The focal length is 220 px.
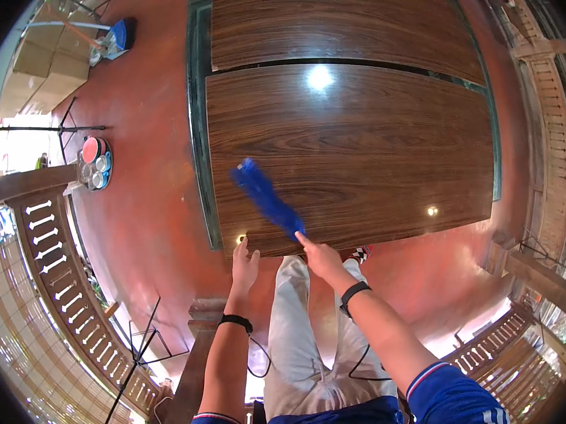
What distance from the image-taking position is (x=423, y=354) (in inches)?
9.05

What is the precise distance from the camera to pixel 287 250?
0.672m

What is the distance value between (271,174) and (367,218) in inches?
12.61

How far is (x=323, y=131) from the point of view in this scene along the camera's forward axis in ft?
1.926

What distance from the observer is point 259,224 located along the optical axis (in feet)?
2.078

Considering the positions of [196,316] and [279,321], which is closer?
[279,321]

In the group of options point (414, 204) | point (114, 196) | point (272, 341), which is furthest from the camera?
point (114, 196)

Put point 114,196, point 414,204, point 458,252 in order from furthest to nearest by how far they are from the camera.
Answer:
point 458,252
point 114,196
point 414,204

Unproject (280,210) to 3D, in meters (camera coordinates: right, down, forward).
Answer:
(-0.007, -0.005, 0.622)

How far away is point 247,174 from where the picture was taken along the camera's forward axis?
0.602m

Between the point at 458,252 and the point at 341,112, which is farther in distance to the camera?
the point at 458,252

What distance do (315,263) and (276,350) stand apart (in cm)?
28.1

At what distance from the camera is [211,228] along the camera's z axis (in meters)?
1.048

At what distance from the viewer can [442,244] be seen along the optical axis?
1.079 meters

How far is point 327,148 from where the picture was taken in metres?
0.595

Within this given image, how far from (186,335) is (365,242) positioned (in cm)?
137.4

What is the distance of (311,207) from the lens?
0.625 m

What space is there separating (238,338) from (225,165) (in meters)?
0.458

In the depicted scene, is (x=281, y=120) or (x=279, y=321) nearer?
(x=281, y=120)

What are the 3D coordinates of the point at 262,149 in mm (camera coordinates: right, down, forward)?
(-58, -174, 589)

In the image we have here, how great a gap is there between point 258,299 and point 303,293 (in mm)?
479

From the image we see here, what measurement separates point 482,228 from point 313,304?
141.1 centimetres

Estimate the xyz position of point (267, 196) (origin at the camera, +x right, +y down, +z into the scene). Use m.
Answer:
(-0.043, -0.043, 0.614)
